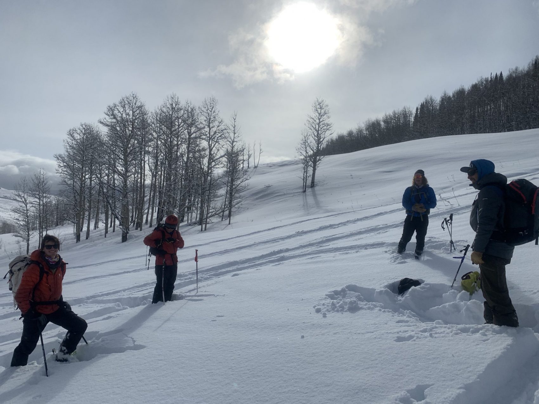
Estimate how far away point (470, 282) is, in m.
4.193
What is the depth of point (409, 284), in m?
4.699
